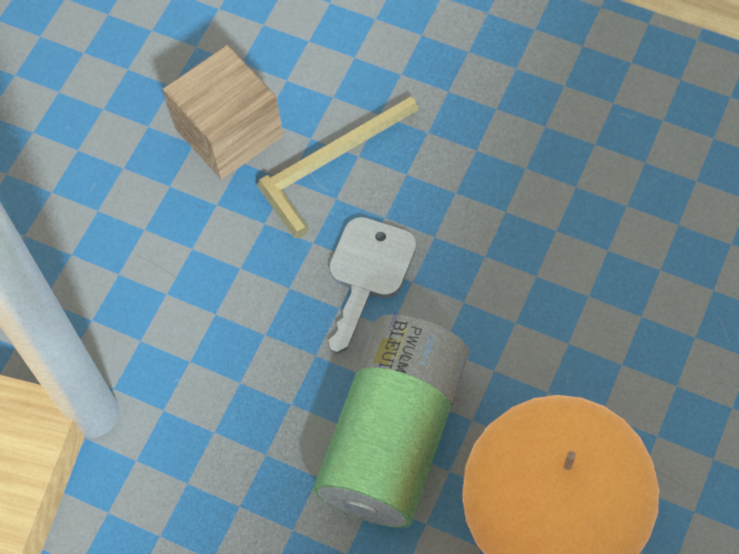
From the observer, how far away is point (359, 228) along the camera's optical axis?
1.624ft

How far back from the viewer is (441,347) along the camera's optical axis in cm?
44.5

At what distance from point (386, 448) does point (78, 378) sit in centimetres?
9.7

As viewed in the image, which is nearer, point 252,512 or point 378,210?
point 252,512

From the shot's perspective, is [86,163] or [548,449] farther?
[86,163]

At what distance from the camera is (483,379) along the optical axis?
47.2cm

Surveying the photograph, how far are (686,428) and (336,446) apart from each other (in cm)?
11.9

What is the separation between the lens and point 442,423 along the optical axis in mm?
445

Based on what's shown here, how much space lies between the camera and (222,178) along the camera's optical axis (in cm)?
50.8

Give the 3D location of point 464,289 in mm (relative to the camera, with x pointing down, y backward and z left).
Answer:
(4, -487, -33)

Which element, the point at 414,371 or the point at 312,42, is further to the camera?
the point at 312,42

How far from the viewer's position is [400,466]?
0.43 metres

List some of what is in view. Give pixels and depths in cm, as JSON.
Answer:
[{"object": "hex key", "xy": [321, 159], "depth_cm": 50.6}, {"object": "block", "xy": [224, 112], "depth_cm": 48.8}]

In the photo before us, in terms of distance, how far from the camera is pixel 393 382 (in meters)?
0.44

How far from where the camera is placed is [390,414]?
1.423 feet

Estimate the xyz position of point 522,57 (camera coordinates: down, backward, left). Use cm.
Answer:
(-8.3, -52.8, -5.8)

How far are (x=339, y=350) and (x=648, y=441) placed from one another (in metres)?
0.11

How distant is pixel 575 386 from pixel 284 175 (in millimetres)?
129
